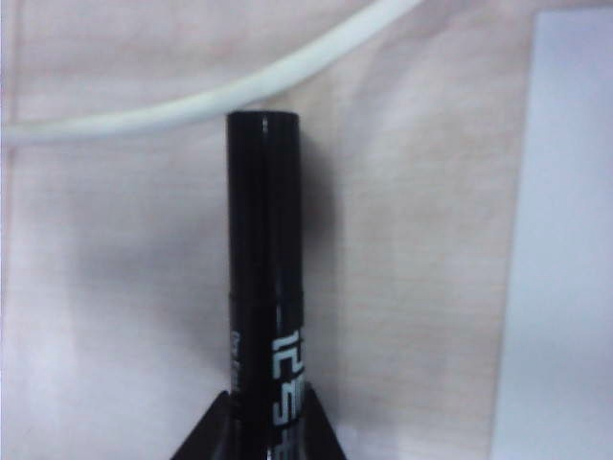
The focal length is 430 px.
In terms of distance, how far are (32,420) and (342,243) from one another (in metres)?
0.12

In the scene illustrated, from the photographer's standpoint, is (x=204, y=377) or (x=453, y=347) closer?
(x=453, y=347)

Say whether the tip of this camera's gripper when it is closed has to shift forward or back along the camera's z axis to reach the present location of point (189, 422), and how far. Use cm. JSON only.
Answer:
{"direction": "forward", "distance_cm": 2.1}

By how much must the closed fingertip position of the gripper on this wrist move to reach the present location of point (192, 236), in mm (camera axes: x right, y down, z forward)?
(-20, -35, 11)

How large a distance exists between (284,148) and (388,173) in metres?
0.02

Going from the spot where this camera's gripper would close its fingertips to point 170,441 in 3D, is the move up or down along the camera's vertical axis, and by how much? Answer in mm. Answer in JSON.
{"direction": "down", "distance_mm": 21}

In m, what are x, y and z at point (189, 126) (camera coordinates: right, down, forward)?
(-0.029, -0.024, 0.102)

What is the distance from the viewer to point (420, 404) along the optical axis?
0.310 feet

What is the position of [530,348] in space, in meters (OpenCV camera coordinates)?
(0.042, 0.023, 0.085)

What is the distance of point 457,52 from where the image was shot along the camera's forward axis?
8.0 cm

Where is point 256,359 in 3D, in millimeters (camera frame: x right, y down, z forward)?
(-10, 24, 81)

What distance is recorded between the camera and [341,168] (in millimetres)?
91

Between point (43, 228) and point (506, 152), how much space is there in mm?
120

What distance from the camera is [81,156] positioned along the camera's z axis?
0.11m

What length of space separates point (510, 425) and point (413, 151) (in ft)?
0.19

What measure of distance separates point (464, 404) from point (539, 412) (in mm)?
14

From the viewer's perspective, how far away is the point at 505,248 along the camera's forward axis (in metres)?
0.08

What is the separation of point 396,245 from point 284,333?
0.03 meters

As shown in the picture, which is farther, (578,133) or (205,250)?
(205,250)

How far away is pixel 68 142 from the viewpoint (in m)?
0.12

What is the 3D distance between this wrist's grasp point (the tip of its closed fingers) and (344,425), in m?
0.02

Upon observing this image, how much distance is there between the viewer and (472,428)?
0.09m

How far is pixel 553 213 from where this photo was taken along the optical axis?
80 mm

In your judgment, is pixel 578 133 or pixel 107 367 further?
pixel 107 367

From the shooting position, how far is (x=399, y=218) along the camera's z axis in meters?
0.09
